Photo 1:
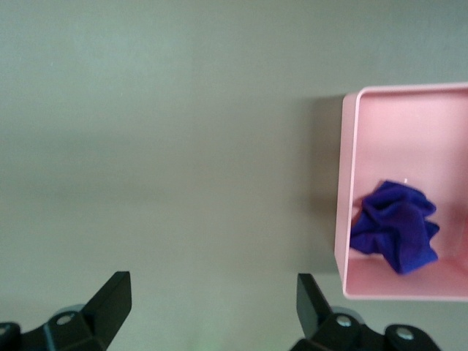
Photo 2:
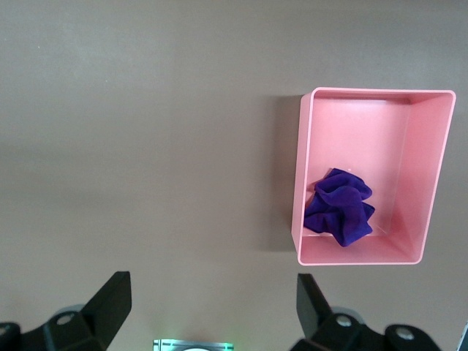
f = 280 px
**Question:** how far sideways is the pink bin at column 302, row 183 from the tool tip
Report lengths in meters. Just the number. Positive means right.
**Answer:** 0.134

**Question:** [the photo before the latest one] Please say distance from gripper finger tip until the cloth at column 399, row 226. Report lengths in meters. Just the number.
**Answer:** 0.415

